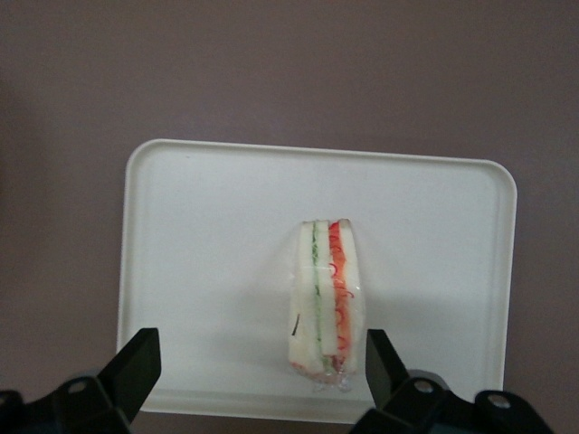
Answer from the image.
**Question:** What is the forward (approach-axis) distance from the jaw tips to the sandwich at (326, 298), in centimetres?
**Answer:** 14

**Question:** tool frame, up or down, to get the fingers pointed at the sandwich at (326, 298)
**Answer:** down

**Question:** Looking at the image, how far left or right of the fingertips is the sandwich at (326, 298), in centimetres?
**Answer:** 4 to the right

